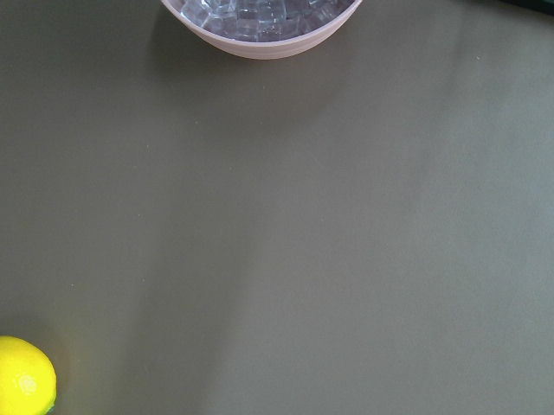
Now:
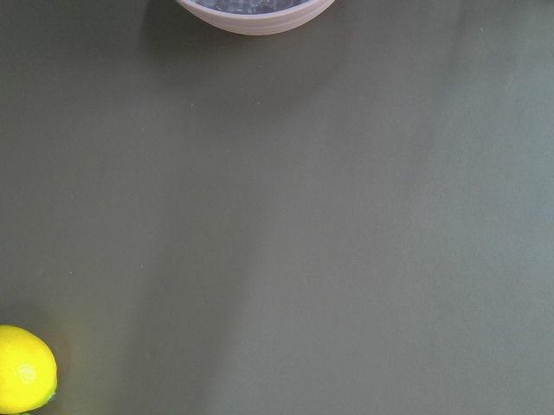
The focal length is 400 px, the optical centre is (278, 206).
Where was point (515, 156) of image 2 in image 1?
[508, 180]
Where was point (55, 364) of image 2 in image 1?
[55, 375]
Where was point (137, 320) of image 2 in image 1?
[136, 333]
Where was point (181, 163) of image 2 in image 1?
[184, 180]
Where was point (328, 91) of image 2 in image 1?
[329, 113]
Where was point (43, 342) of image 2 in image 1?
[43, 353]
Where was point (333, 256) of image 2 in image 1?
[331, 274]
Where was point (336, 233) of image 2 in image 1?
[334, 251]
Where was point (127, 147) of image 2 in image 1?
[132, 163]
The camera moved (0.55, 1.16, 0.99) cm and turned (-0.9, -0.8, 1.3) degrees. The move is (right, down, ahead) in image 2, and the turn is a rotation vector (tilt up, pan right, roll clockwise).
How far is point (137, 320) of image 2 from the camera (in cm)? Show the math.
Match in image 1: (136, 333)
Lens distortion: small
With the camera's turn undone = (136, 333) rotated by (0.9, 0.8, -1.3) degrees = (146, 329)
Disparity in x = 146 − 137 = 9 px, too small to triangulate
Estimated depth ≈ 38.5 cm
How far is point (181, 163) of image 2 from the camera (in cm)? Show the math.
Match in image 1: (184, 180)
Lens distortion: small
With the camera's turn undone = (184, 180) rotated by (0.9, 0.8, -1.3) degrees = (189, 176)
Disparity in y = 176 − 163 = 13 px
Pixels from centre = 176 − 206 = -30 px
Depth = (focal length × move down − pixels from centre × move ahead) / disparity = (400 × 1.16 − (-30) × 0.99) / 13 = (464 − (-29.7)) / 13 = 493.7 / 13 = 38.0 cm
